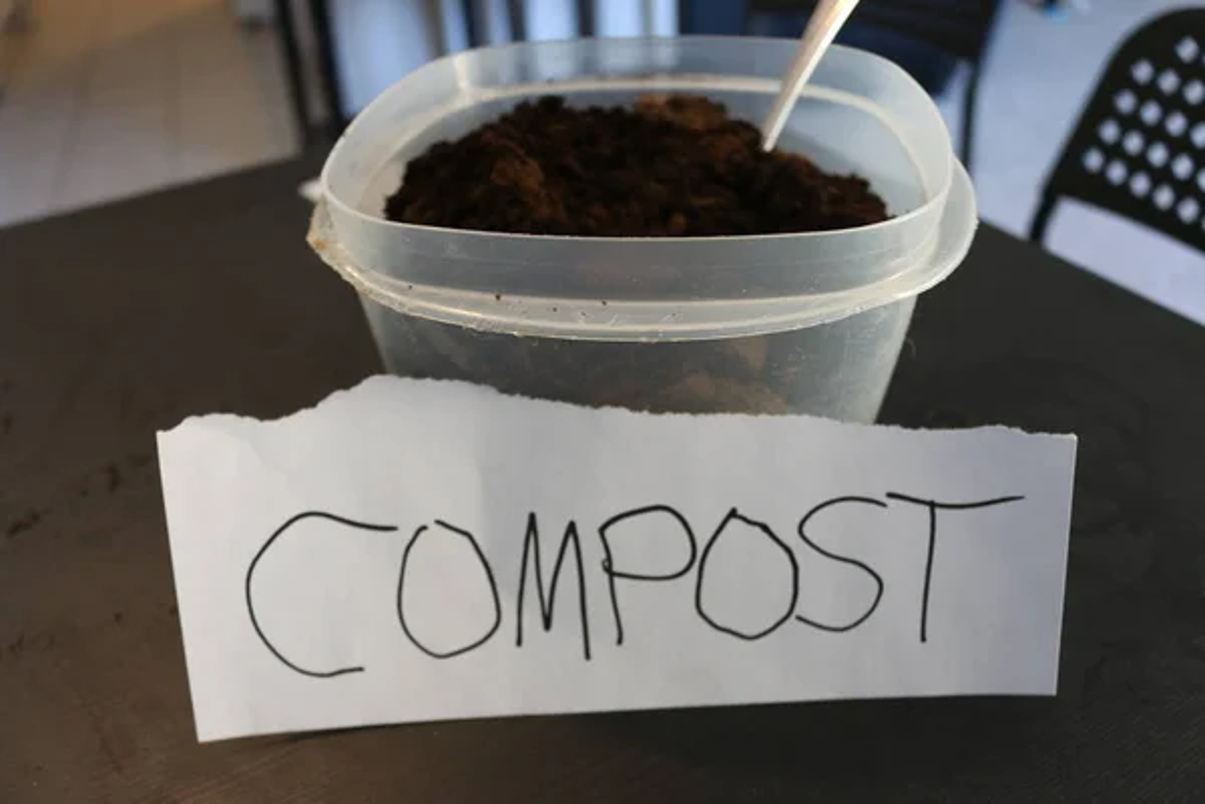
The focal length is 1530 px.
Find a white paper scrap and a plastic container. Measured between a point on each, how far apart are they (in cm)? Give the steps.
White paper scrap: pixel (601, 563), depth ≈ 39.2 cm
Plastic container: pixel (653, 286), depth ≈ 37.8 cm
Difference across the image ≈ 7.1 cm
Depth difference = 39.2 − 37.8 = 1.4 cm
Total distance = √(difference across the image² + depth difference²) = √(7.1² + 1.4²) = 7.2 cm
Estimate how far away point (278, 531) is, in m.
0.393
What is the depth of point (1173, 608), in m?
0.412
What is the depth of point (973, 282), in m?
0.564
